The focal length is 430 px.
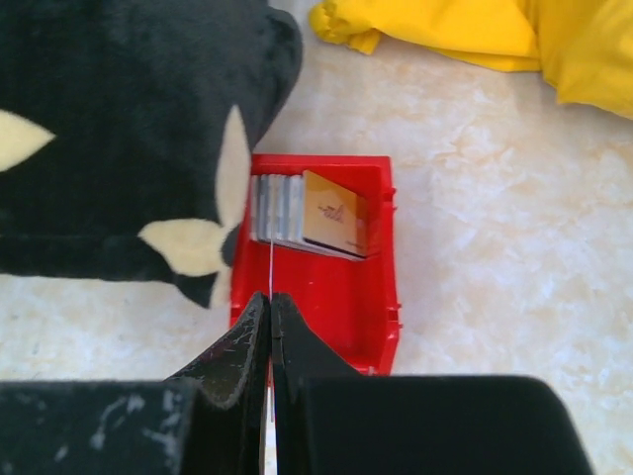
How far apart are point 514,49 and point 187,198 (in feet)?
1.141

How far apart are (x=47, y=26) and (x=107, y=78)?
4.2 centimetres

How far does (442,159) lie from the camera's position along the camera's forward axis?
16.73 inches

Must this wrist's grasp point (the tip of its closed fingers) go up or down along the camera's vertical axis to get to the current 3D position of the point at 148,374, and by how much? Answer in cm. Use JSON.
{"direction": "down", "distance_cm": 9.9}

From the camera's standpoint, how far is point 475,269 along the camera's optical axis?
1.312 feet

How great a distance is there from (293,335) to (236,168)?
205mm

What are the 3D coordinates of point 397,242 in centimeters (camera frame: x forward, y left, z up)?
(40.3, -7.4, -0.5)

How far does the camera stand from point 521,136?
1.424 feet

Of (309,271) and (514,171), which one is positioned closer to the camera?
(309,271)

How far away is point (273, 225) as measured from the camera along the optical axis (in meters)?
0.333

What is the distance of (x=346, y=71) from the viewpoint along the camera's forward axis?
1.457 ft

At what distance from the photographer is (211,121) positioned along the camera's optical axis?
0.888ft

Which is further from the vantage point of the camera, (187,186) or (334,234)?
(334,234)

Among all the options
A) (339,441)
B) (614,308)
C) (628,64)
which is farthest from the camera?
(614,308)

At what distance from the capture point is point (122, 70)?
244 mm

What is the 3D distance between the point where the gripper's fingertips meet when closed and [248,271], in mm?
184

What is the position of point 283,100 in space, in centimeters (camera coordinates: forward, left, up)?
(33.5, 2.7, 10.7)

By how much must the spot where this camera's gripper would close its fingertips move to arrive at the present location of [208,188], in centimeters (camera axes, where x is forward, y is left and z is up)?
(12.5, 5.5, 5.3)

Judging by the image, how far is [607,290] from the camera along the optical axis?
40.0 cm

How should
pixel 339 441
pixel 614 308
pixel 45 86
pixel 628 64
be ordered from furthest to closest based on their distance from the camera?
pixel 614 308, pixel 628 64, pixel 45 86, pixel 339 441

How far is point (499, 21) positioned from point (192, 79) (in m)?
0.309

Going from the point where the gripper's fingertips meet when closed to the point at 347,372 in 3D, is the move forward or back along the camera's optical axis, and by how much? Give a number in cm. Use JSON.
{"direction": "back", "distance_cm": 6.7}

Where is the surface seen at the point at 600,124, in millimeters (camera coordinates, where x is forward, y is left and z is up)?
(440, -279, 112)

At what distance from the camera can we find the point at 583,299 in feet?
1.303

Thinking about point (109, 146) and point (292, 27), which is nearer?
point (109, 146)

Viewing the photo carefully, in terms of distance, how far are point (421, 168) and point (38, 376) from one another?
1.319ft

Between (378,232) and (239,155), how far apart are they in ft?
0.397
